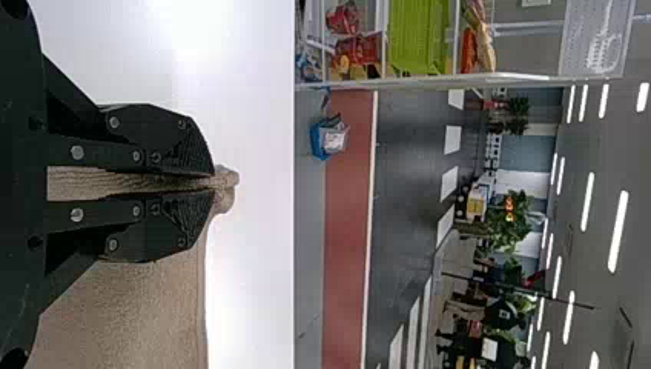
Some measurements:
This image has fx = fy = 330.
What's the distance to the surface at [154, 22] from the camera position? Roughly is fine.

roughly 0.35 meters

What's the distance to the surface at [416, 189] from the camera position? Roughly is fine.

roughly 4.75 meters

What's the distance to the surface at [307, 76] from the camera position? Roughly is fine.

roughly 1.58 meters

What's the distance to the surface at [72, 63] from the camera position? Roughly is fine.

roughly 0.29 meters

What's the distance to the surface at [269, 119] from the camera position? Roughly is fine.

roughly 0.52 meters

What's the distance to the surface at [510, 142] from the camera position? Roughly is fine.

roughly 12.45 meters

Range to the surface at [255, 79]? Roughly is fine.

roughly 0.49 meters

Any idea how far the surface at [255, 79] is from the surface at [72, 63]? Roughly is fine.

roughly 0.24 meters

